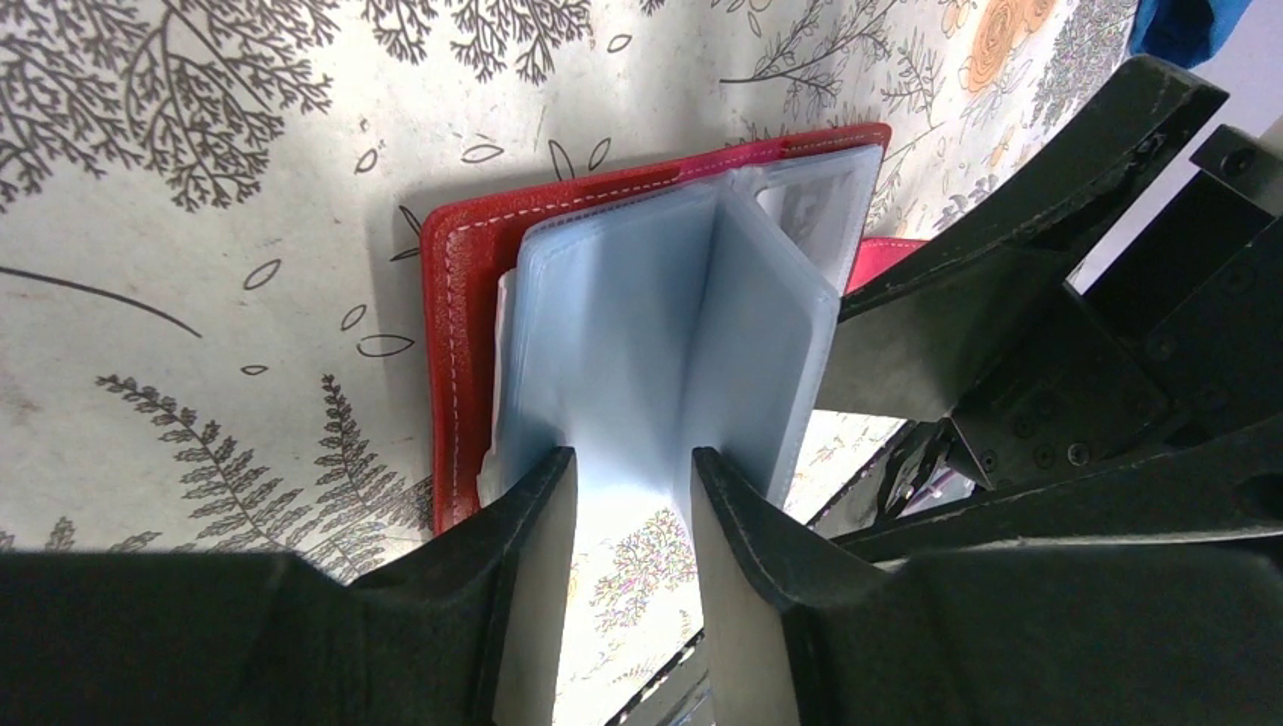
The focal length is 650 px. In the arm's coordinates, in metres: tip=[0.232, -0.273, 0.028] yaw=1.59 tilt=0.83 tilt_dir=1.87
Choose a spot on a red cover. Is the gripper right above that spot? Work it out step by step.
Red cover: at (469, 238)
Where the gripper would land: (608, 433)
Error right in the image ≈ -0.025 m
Error up in the image ≈ 0.057 m
Image right, in the arm's axes = (cos(yaw), sin(yaw)) = (cos(1.59), sin(1.59)) = (-0.019, 1.000)
Image up, in the arm's axes = (-sin(yaw), cos(yaw)) = (-1.000, -0.019)
Move = error right · image right + error up · image up = -0.025 · (-0.019, 1.000) + 0.057 · (-1.000, -0.019) = (-0.057, -0.026) m
New position = tip + move = (0.232, -0.273) + (-0.057, -0.026) = (0.175, -0.299) m
Distance to move = √((-0.057)² + (-0.026)²) = 0.063 m
Lined up (within 0.02 m)? 0.063 ≥ 0.02, so no
